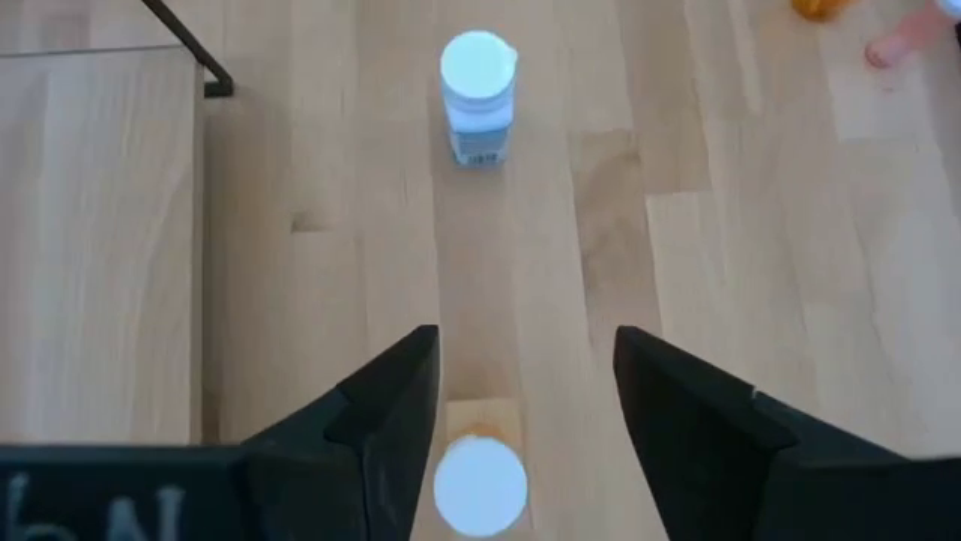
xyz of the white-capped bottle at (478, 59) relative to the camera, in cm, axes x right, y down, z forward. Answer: [-0.2, -10.9, 25.2]
